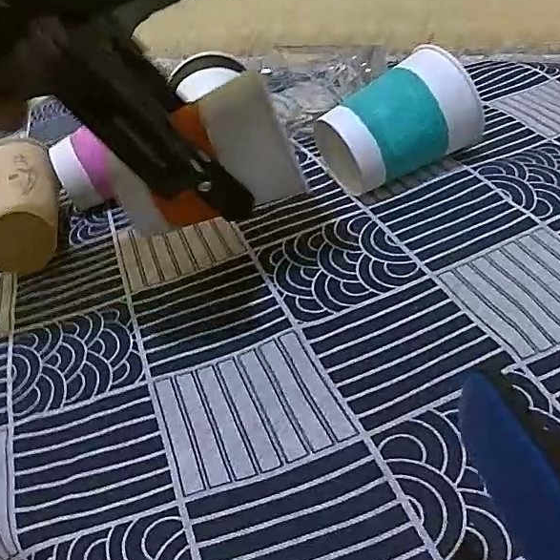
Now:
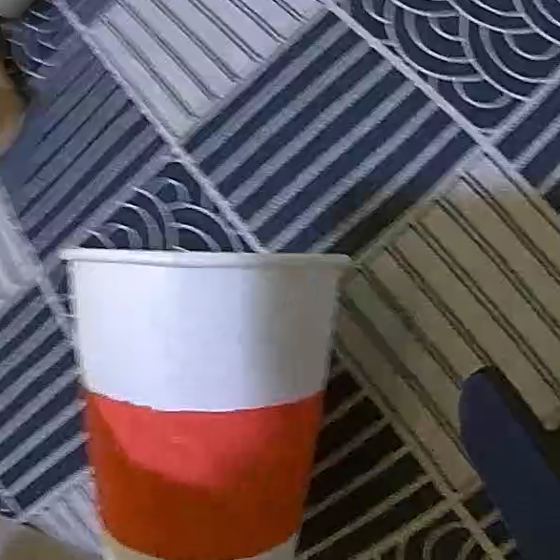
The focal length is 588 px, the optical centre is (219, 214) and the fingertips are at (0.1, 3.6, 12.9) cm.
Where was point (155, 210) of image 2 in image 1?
[97, 321]
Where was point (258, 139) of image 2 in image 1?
[173, 303]
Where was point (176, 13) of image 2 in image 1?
[167, 237]
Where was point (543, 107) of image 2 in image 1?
[342, 317]
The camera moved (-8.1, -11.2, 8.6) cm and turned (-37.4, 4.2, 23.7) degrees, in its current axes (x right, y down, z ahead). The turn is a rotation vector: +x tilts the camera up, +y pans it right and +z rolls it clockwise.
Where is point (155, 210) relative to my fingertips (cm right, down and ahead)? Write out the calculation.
Same point in image 1: (97, 321)
Lens distortion: small
With the camera's turn undone = (97, 321) rotated by (37.4, -4.2, -23.7) degrees = (13, -18)
Shift in y = -18 - 210 = -228 px
Pixels from centre = -18 - 214 = -232 px
Depth = (focal length * move down - pixels from centre * move ahead) / shift = (588 * (-11.2) - (-232) * 8.6) / (-228) = (-6585.6 - (-1995.2)) / (-228) = -4590.4 / (-228) = 20.1 cm
Right of the camera = (x - centre x) * depth / focal length = (155 - 219) * 20.1 / 588 = -2.2 cm
Down from the camera = (y - centre y) * depth / focal length = (210 - 214) * 20.1 / 588 = -0.1 cm
From the fingertips = (right, down, depth) - fingertips = (-2.2, -0.1, 20.1) - (0.1, 3.6, 12.9) = (-2.3, -3.7, 7.2) cm
Between the fingers? no
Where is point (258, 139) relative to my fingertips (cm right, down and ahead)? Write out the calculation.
Same point in image 1: (173, 303)
Lens distortion: small
With the camera's turn undone = (173, 303) rotated by (37.4, -4.2, -23.7) degrees = (78, -73)
Shift in y = -73 - 139 = -212 px
Pixels from centre = -73 - 214 = -287 px
Depth = (focal length * move down - pixels from centre * move ahead) / shift = (588 * (-11.2) - (-287) * 8.6) / (-212) = (-6585.6 - (-2468.2)) / (-212) = -4117.4 / (-212) = 19.4 cm
Right of the camera = (x - centre x) * depth / focal length = (258 - 219) * 19.4 / 588 = 1.3 cm
Down from the camera = (y - centre y) * depth / focal length = (139 - 214) * 19.4 / 588 = -2.5 cm
From the fingertips = (right, down, depth) - fingertips = (1.3, -2.5, 19.4) - (0.1, 3.6, 12.9) = (1.2, -6.1, 6.5) cm
Between the fingers? no
